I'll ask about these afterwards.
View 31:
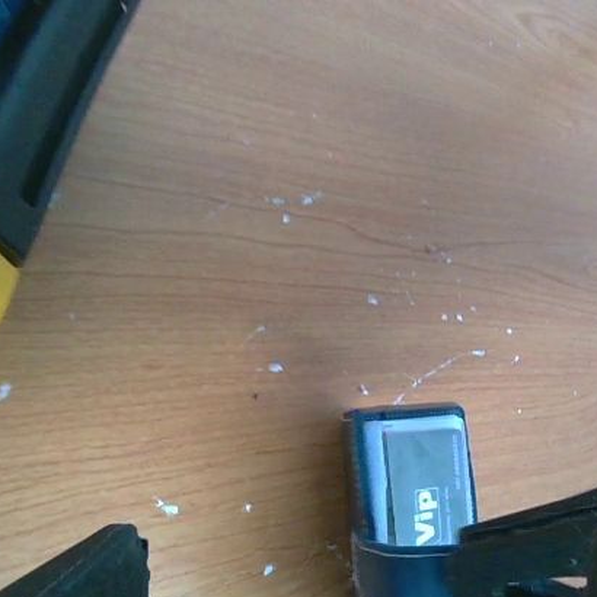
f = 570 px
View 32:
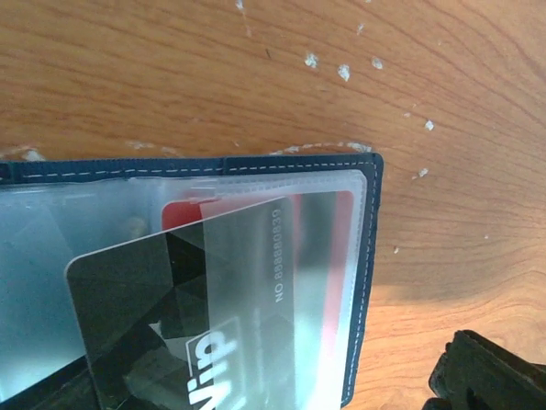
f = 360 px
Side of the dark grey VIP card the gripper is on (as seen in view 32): right
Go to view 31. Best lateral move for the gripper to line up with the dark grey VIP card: right.
